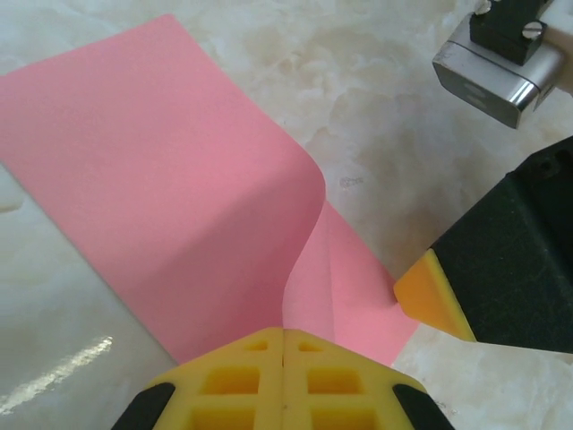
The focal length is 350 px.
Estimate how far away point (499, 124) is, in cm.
22.5
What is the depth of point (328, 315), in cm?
15.1
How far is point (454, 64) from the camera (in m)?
0.140
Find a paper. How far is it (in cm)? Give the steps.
Location: (183, 194)
Edge pixels: (115, 290), (290, 138)
Size in the image = √((290 − 115)² + (290 − 138)²) = 232 px
Real size ≈ 10.0 cm
Distance from the camera = focal length × real size ÷ size in the image = 350 × 10.0 ÷ 232 = 15.1 cm
